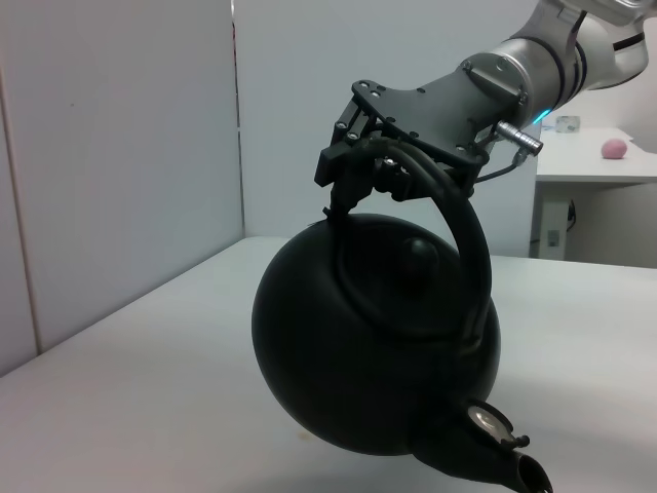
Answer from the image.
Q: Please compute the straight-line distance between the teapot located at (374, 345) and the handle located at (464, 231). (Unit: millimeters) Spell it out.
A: Sixty-five millimetres
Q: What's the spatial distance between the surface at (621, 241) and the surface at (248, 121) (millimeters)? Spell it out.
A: One thousand three hundred twenty-two millimetres
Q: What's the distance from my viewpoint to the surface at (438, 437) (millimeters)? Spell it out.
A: Two hundred seventy-three millimetres
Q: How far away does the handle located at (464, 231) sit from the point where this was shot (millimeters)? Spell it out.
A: Two hundred seventy-three millimetres
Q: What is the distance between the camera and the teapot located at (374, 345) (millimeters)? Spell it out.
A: Two hundred eighty-two millimetres
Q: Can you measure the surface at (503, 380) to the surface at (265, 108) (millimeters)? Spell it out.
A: Five hundred twenty-three millimetres
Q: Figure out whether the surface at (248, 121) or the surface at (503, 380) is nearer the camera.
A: The surface at (503, 380)
